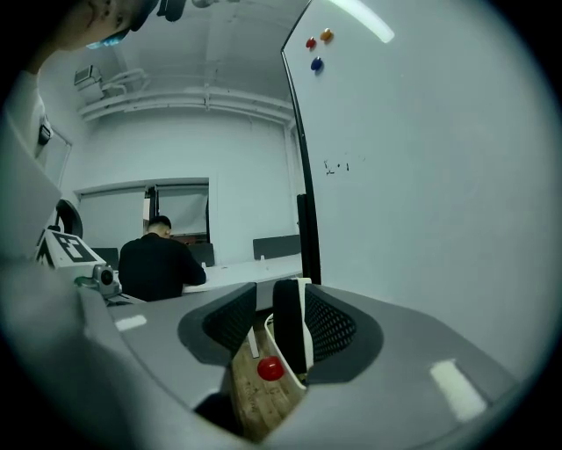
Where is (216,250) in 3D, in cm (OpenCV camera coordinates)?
(-74.2, 31.9, 141.8)

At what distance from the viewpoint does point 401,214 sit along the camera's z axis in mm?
95

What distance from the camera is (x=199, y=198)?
63.92 inches

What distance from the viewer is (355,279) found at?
0.473 feet

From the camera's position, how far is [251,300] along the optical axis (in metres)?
0.09

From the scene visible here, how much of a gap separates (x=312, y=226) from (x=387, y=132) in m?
0.17

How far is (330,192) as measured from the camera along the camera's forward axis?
18.0 centimetres

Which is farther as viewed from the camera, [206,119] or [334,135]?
[206,119]

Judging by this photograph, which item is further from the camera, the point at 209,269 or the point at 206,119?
the point at 206,119

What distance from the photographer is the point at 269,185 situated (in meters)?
1.74

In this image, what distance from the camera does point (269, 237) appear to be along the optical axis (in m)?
1.57

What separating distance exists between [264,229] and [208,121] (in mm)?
1750

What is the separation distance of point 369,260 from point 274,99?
2.15 meters

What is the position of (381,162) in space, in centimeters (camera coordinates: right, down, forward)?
(10.0, -6.1, 10.8)

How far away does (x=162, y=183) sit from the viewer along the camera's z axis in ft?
4.35

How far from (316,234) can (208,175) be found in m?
1.68

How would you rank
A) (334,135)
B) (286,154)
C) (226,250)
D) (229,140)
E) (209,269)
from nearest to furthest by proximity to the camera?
(334,135) < (209,269) < (226,250) < (229,140) < (286,154)

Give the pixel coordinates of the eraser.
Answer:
[289, 330]
